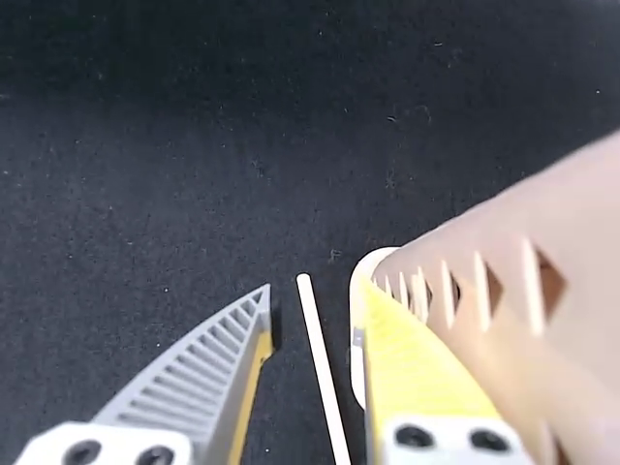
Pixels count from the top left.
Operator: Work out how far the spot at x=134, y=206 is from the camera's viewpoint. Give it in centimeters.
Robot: Approximately 17.6 centimeters.
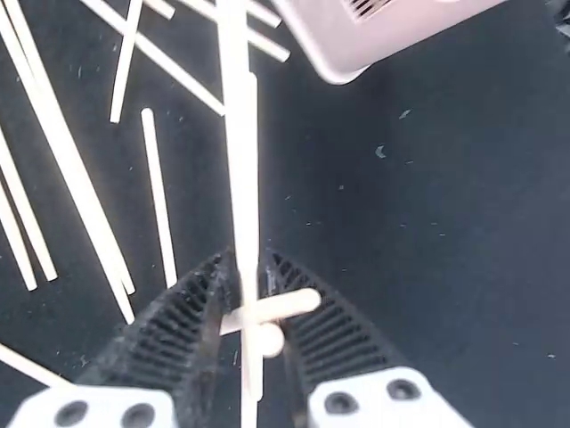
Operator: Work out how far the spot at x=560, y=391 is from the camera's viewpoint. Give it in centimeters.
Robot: Approximately 37.3 centimeters.
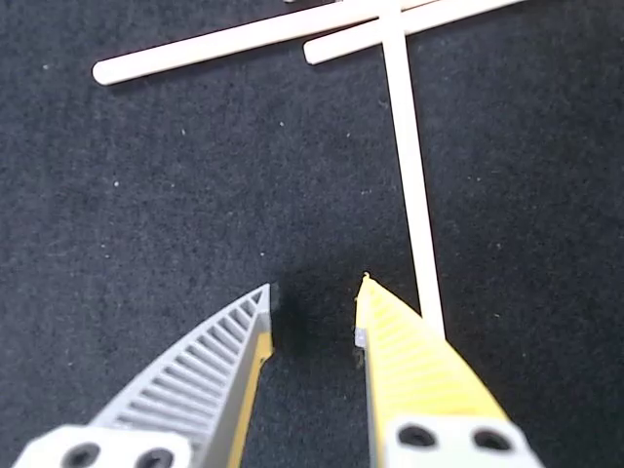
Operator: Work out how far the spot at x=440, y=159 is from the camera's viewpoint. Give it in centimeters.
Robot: Approximately 12.1 centimeters.
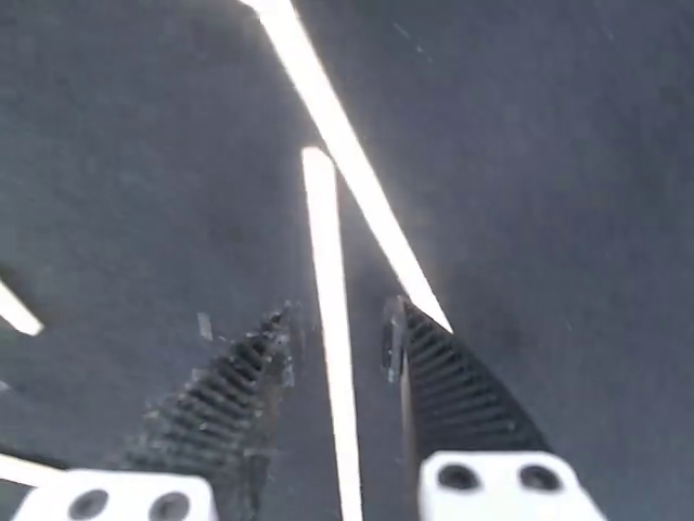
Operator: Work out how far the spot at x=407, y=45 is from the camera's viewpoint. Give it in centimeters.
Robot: Approximately 12.7 centimeters.
